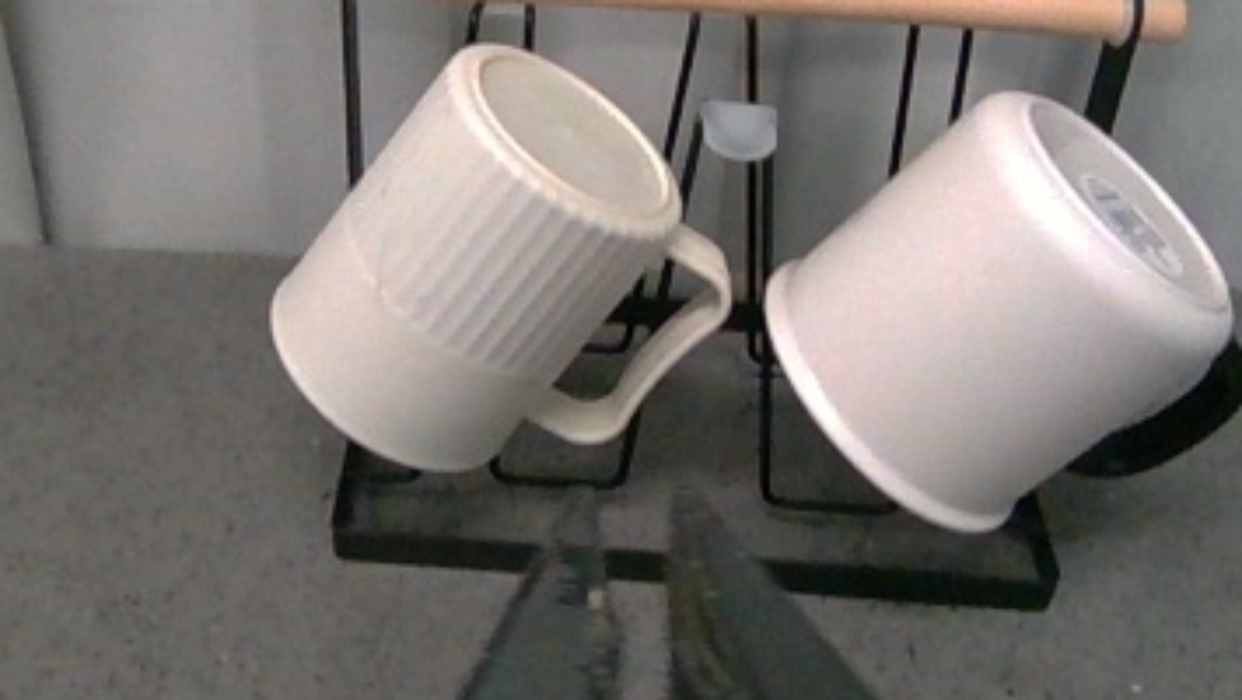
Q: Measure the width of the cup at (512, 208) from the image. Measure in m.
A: 0.114 m.
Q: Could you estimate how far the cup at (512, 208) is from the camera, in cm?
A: 34.5 cm.
